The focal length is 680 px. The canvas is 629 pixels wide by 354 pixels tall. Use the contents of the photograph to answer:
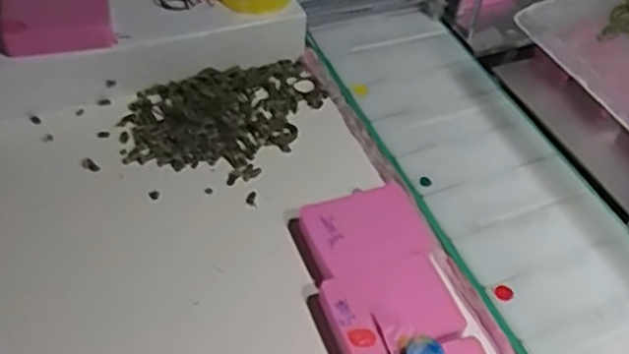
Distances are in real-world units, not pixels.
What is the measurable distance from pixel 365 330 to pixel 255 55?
24.8 centimetres

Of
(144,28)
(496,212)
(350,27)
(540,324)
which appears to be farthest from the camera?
(350,27)

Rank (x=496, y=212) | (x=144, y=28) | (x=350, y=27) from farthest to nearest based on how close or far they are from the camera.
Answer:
(x=350, y=27) → (x=144, y=28) → (x=496, y=212)

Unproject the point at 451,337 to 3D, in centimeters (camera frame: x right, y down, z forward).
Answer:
(7.5, 8.8, 37.2)

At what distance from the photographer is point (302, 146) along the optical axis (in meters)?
0.482

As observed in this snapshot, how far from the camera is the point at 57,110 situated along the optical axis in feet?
1.617

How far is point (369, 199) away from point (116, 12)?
243mm

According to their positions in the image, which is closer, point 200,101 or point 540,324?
point 540,324

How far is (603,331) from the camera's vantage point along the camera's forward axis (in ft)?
1.276

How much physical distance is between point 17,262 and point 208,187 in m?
0.133

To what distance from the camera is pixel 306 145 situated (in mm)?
483

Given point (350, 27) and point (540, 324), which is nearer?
point (540, 324)

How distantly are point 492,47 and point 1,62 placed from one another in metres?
0.381

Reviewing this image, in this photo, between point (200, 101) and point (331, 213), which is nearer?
point (331, 213)

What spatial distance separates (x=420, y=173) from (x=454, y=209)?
36 mm

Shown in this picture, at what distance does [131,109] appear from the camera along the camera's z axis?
1.641 ft

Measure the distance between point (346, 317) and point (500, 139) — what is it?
0.634 feet

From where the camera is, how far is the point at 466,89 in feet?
1.730

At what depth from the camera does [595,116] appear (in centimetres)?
53.7

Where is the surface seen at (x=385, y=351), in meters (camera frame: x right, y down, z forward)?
(0.038, 0.093, 0.362)

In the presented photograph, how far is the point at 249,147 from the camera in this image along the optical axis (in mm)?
482

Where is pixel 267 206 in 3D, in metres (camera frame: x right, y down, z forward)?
(-0.031, 0.019, 0.446)

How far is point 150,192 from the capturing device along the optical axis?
447 mm
